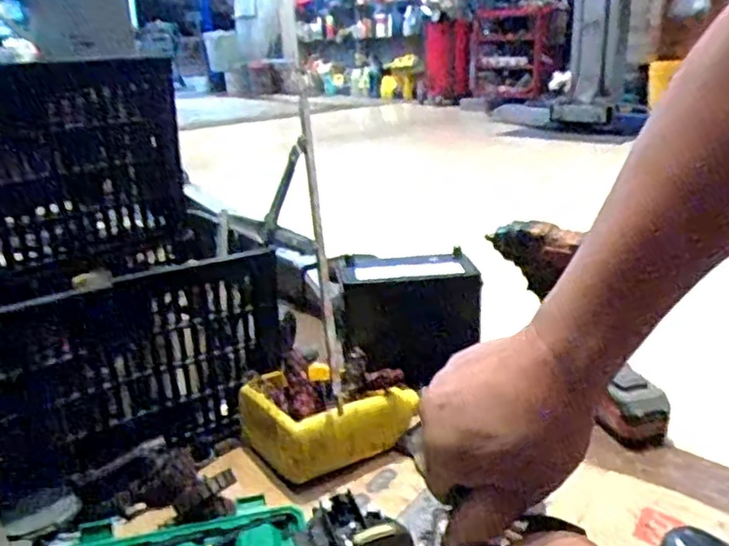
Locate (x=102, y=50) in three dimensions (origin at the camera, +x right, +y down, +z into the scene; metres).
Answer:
(-0.803, -0.681, 2.037)

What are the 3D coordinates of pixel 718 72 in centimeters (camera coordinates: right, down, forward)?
(16.8, -9.5, 31.5)

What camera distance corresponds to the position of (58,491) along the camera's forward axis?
33.29 inches

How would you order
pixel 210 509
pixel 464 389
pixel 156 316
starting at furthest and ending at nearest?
pixel 156 316, pixel 210 509, pixel 464 389

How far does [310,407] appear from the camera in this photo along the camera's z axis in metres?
0.910

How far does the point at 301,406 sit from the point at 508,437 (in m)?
0.622

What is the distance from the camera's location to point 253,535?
780 millimetres

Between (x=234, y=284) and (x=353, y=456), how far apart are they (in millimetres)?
315

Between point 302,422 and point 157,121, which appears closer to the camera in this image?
point 302,422

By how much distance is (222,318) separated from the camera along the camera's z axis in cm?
102.4

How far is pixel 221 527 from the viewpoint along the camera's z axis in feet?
2.595

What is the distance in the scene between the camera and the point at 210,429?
3.321ft

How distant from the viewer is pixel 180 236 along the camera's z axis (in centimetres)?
107.3

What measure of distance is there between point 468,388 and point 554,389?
44mm

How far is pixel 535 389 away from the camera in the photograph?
0.317 m

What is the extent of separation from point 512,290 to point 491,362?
2.569ft

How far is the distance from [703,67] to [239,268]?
2.516 ft

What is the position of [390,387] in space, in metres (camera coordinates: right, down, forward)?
(0.037, 0.163, 0.950)

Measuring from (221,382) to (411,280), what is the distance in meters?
0.351

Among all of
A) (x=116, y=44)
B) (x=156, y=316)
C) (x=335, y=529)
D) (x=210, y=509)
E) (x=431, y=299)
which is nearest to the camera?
(x=335, y=529)

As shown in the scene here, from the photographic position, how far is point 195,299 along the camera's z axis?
3.255 ft

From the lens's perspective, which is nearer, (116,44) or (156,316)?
(156,316)

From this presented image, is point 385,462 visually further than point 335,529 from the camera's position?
Yes
